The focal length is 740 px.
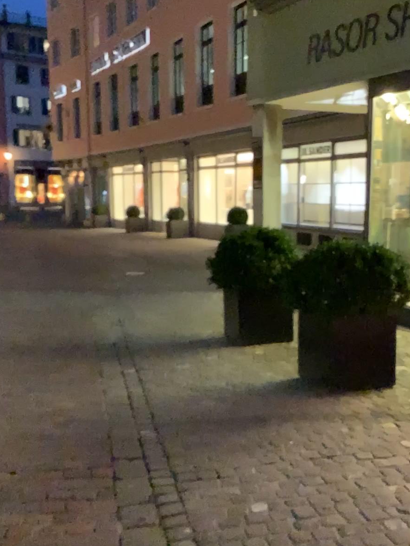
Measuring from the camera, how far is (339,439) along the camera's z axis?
3778mm

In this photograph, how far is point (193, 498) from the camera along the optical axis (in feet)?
10.2

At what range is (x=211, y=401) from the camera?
4.58 meters

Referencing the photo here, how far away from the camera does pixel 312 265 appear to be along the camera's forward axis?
4666 mm

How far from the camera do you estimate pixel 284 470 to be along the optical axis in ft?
11.1

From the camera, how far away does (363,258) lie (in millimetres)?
4568

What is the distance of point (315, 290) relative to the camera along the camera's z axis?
468cm

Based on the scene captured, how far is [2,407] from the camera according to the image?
4.36m

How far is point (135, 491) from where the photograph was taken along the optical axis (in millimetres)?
3181
